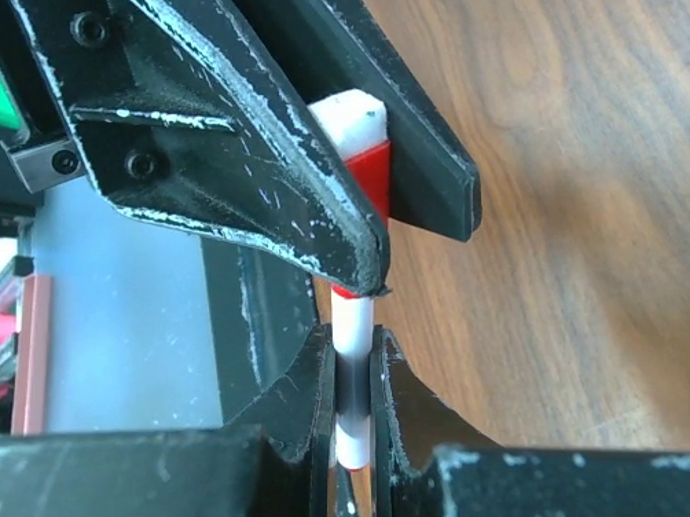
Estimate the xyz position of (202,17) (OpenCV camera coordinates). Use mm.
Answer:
(-22, -38, 86)

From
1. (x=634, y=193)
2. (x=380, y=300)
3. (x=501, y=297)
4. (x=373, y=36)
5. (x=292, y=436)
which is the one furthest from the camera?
(x=380, y=300)

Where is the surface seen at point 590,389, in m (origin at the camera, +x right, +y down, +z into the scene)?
(0.106, 0.057, 0.228)

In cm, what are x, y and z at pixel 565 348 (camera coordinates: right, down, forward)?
(9.9, 4.0, 23.8)

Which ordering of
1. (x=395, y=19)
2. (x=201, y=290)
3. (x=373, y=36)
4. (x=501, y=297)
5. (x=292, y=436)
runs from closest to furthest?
(x=292, y=436) < (x=373, y=36) < (x=501, y=297) < (x=395, y=19) < (x=201, y=290)

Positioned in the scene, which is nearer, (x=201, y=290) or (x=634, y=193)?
(x=634, y=193)

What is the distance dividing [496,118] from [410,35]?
0.090 meters

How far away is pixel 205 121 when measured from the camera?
9.7cm

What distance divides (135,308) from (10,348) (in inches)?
12.87

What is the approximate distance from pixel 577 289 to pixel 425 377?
0.307 ft

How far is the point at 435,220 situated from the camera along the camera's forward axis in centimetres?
9.5

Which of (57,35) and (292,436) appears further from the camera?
(57,35)

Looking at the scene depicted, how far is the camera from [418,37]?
0.323m

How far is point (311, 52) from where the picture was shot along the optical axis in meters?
0.102

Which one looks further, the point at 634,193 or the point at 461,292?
the point at 461,292

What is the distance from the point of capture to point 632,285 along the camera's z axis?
222 millimetres

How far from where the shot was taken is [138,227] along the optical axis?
538mm

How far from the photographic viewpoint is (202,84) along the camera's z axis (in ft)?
0.324

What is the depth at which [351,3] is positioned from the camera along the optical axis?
9.8 centimetres

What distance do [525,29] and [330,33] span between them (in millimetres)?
214

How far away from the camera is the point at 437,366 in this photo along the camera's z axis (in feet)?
0.932

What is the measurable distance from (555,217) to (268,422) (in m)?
0.204

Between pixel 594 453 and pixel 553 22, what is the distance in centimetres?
27.6
